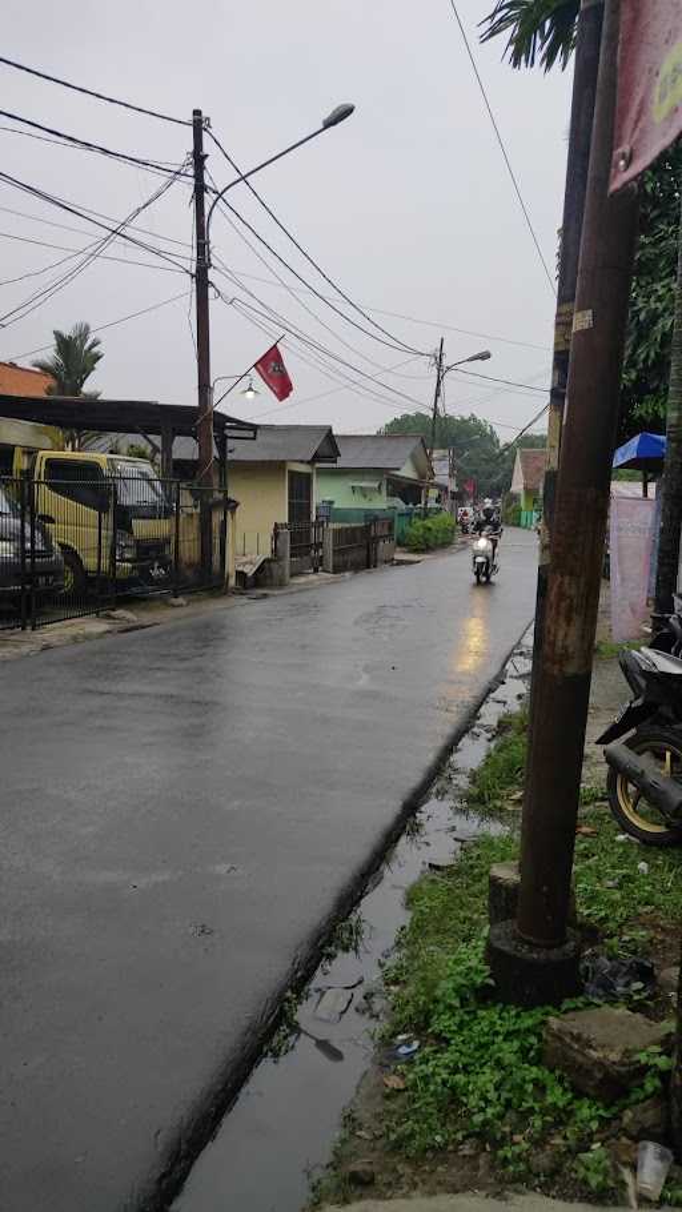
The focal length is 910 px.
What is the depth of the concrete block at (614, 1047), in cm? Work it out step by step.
Endpoints: (542, 1044), (670, 1044)
Actual size ≈ 37.5 cm
Size in pixels = 670 − 542 = 128 px
Depth = focal length × actual size ÷ size in pixels = 910 × 37.5 ÷ 128 = 266.6 cm
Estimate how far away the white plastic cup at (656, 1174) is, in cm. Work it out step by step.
Endpoints: (659, 1143), (642, 1198)
Actual size ≈ 14.7 cm
Size in pixels = √((659 − 642)² + (1198 − 1143)²) = 58 px
Depth = focal length × actual size ÷ size in pixels = 910 × 14.7 ÷ 58 = 230.6 cm
